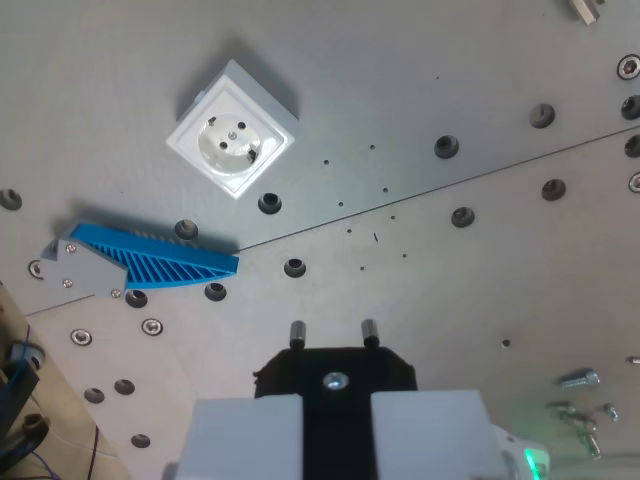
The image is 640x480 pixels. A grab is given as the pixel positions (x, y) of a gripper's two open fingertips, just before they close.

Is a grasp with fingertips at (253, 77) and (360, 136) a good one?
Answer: No

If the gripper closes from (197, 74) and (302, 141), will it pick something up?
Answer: Yes

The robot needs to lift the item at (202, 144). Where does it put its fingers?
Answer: [[185, 84], [278, 167]]

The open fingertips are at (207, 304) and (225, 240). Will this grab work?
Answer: No

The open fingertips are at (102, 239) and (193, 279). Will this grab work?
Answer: No

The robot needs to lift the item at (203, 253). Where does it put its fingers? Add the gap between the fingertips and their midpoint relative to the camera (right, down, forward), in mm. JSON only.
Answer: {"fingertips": [[139, 291], [150, 224]], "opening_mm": 61, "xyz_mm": [-131, 3, 480]}

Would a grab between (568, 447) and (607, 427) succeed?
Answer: Yes

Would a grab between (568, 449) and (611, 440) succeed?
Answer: Yes

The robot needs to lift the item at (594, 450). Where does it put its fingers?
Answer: [[573, 442], [604, 434]]

